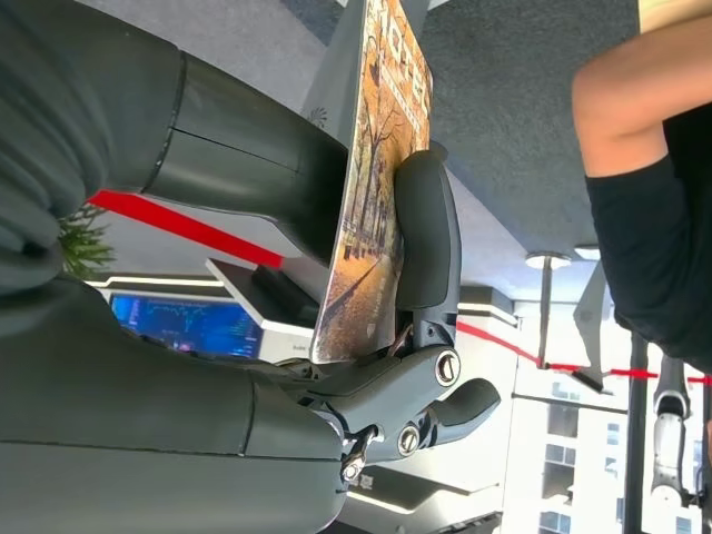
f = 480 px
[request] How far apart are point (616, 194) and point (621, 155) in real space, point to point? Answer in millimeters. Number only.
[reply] 57
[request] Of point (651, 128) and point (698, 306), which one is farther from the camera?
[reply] point (698, 306)
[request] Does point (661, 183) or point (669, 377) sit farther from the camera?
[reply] point (669, 377)
